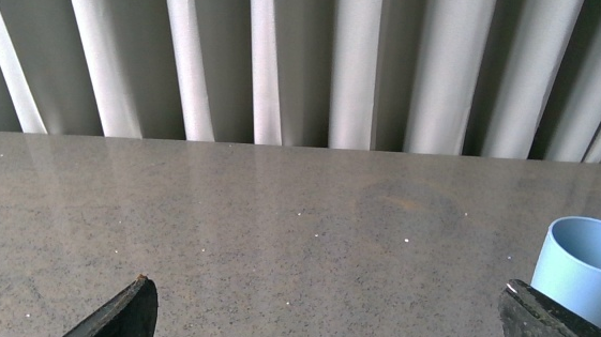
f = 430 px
distance camera the blue cup located at (584, 273)
[cm] No need to be exact. Spell it out. Answer: thirty-three centimetres
Could you work out how far sideways the hand has to go to line up with the blue cup located at (584, 273) in cm? No need to be exact. Spell it out. Answer: twenty-two centimetres to the right
